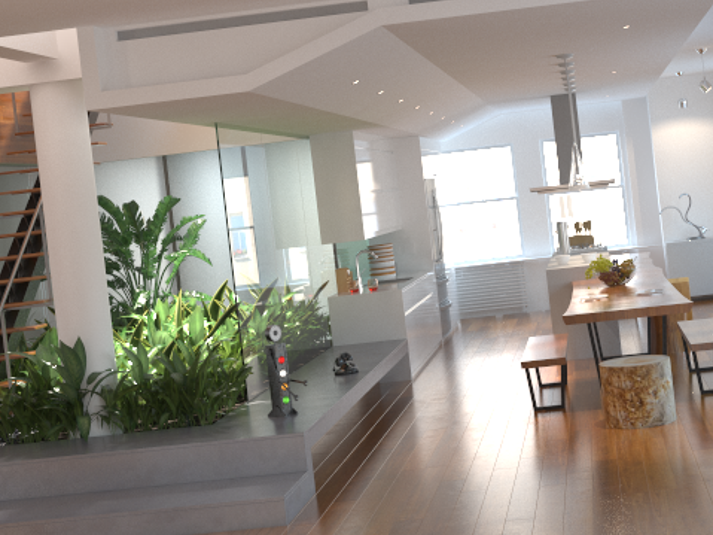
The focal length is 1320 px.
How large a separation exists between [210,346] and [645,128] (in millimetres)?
8881

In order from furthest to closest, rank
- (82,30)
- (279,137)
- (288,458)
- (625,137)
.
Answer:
(625,137) > (279,137) > (288,458) > (82,30)

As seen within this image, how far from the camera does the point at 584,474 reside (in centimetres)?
723

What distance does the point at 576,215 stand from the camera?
1661 centimetres

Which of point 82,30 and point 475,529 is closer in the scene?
point 475,529

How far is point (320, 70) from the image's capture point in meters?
7.36

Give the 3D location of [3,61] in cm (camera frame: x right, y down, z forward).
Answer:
(-216, -127, 837)

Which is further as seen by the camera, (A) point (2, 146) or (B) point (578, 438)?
(A) point (2, 146)

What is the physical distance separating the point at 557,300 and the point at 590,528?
5.79m

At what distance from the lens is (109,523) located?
7.17 meters

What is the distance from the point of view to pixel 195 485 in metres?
7.61

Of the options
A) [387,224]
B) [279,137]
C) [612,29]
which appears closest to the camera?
[612,29]

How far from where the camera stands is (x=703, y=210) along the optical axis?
51.6 ft

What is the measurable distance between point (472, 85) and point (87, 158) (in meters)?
4.10

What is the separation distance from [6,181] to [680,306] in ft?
19.4

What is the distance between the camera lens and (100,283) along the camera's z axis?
850 cm

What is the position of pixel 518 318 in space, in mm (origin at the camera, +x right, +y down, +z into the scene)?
(1982, 620, 16069)

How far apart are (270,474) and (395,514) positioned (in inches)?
39.1

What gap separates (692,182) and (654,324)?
186 inches

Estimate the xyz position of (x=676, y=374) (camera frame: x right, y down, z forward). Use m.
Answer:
(2.51, 0.85, 10.22)

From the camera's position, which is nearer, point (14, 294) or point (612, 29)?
point (612, 29)

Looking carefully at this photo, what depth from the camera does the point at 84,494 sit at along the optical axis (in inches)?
307

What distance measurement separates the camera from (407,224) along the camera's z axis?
1428 cm
